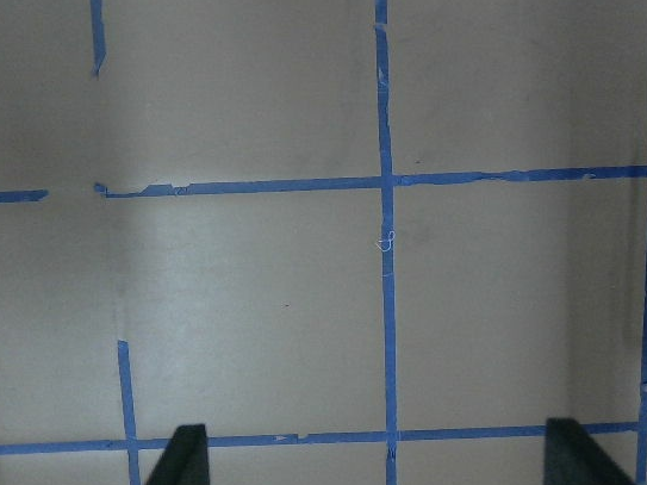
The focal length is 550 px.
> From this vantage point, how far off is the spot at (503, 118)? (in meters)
0.477 m
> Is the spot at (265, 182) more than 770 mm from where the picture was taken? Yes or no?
no
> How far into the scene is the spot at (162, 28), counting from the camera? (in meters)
0.472 m
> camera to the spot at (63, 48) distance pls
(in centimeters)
47.6 cm
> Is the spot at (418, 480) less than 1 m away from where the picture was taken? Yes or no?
yes
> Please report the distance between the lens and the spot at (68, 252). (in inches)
19.8 in
